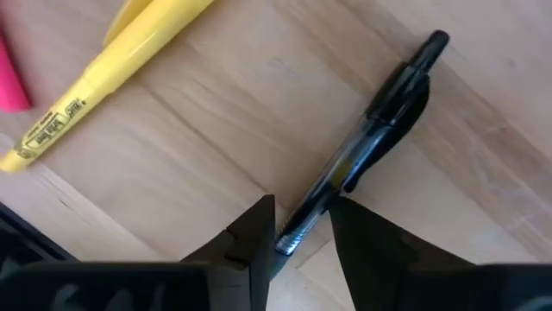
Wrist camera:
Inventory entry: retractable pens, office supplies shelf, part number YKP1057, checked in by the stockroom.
**So how far is the spot at (354, 40) from the black pen at (366, 147)?**
0.04 m

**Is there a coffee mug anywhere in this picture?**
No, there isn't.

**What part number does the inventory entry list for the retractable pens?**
The inventory entry lists part number YKP1057.

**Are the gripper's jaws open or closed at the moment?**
The gripper's jaws are open, with a gap between their tips.

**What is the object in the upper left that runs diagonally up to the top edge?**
A yellow highlighter or marker

